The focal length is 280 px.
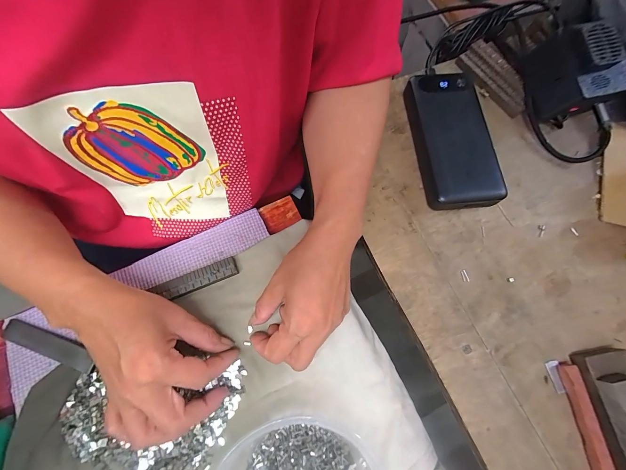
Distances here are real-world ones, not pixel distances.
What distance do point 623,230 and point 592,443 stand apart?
206 mm

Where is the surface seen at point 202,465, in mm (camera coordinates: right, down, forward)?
(-96, 200, 245)

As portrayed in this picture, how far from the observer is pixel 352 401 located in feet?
0.867

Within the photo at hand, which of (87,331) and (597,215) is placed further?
(597,215)

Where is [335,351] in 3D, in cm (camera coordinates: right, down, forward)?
(2.2, 11.4, 27.8)

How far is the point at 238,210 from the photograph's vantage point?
1.031 ft

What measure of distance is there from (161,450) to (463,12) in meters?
0.646

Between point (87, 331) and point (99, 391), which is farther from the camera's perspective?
point (99, 391)

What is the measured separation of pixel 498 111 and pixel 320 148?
0.238 metres

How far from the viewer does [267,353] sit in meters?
0.234

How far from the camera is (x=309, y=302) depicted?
0.224m

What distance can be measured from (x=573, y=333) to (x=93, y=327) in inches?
16.11

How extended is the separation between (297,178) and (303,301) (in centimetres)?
20.0

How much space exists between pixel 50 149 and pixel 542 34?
0.517m

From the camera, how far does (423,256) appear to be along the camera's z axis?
281 millimetres

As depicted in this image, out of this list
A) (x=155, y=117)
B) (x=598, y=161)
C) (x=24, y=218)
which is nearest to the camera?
(x=155, y=117)

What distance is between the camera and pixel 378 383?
0.276 meters

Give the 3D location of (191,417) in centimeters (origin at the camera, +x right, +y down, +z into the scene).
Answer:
(-9.5, 14.2, 22.1)

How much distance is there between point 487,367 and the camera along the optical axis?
252 millimetres

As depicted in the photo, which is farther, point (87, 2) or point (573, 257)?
point (573, 257)

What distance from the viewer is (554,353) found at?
10.06 inches

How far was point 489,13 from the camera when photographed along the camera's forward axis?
0.352 meters

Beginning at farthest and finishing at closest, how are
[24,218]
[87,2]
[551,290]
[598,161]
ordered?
[598,161] → [551,290] → [24,218] → [87,2]
